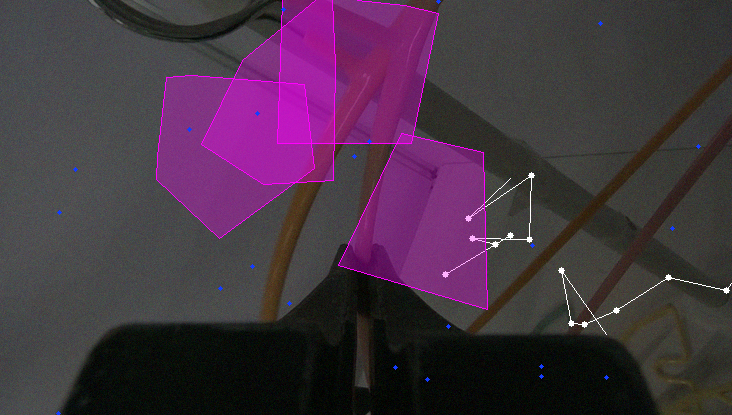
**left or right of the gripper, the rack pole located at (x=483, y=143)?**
Confirmed: right.

